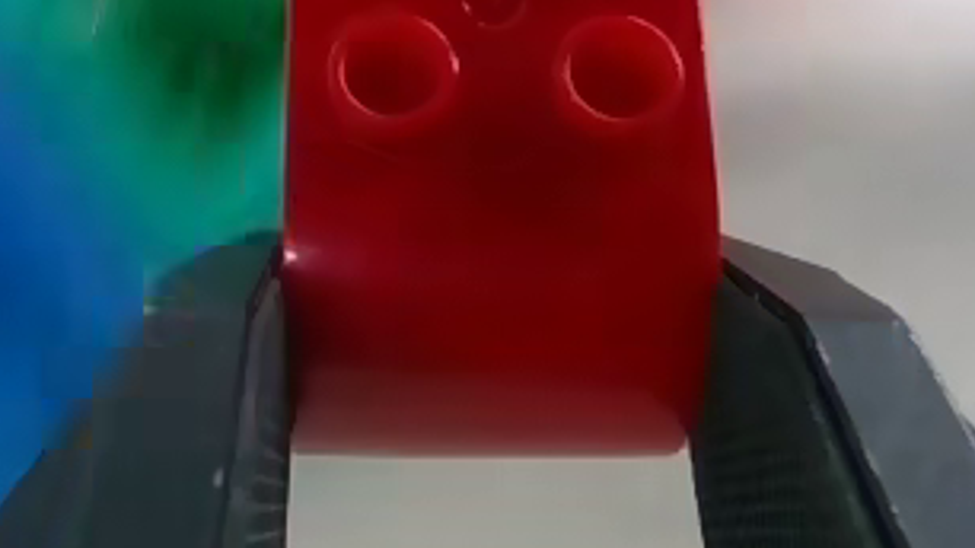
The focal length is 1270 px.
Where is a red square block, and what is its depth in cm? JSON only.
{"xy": [501, 176], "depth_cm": 9.2}
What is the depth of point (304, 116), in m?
0.095
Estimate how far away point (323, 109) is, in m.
0.095
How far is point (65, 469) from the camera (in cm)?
6.7
